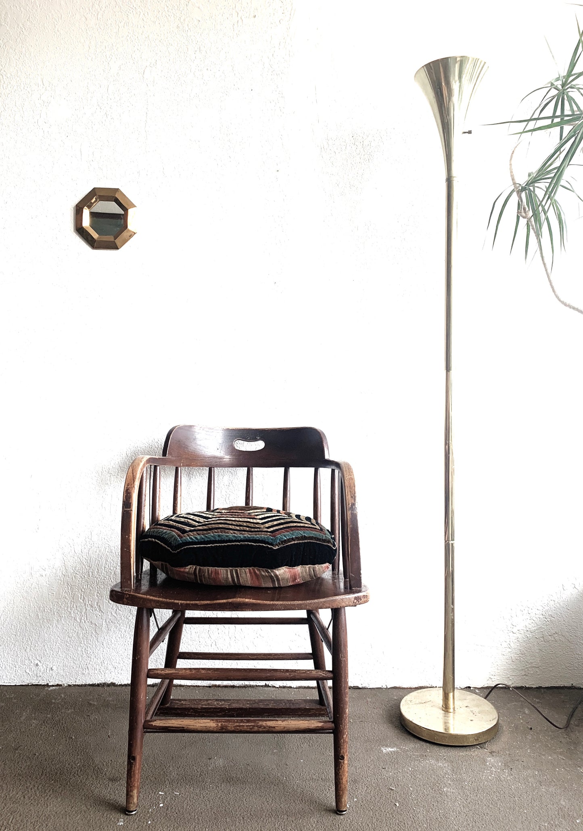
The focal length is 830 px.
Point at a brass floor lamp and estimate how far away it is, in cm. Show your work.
Location: (451, 704)
Endpoints: (446, 740), (456, 57)
Apparent size = sqrt((456 - 446)**2 + (740 - 57)**2) = 683 px
Real size ~ 165.7 cm
Distance = focal length * real size / apparent size = 830 * 165.7 / 683 = 201.4 cm
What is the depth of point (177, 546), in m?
1.680
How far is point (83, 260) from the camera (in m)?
2.290
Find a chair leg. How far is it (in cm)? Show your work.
Location: (137, 707)
Endpoints: (130, 812), (144, 609)
Apparent size = sqrt((144 - 130)**2 + (812 - 609)**2) = 203 px
Real size ~ 41.1 cm
Distance = focal length * real size / apparent size = 830 * 41.1 / 203 = 168.0 cm
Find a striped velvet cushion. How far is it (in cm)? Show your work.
Location: (239, 547)
Endpoints: (140, 545), (334, 550)
Apparent size = sqrt((334 - 140)**2 + (550 - 545)**2) = 194 px
Real size ~ 40.0 cm
Distance = focal length * real size / apparent size = 830 * 40.0 / 194 = 171.1 cm
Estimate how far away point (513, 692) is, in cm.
224.7
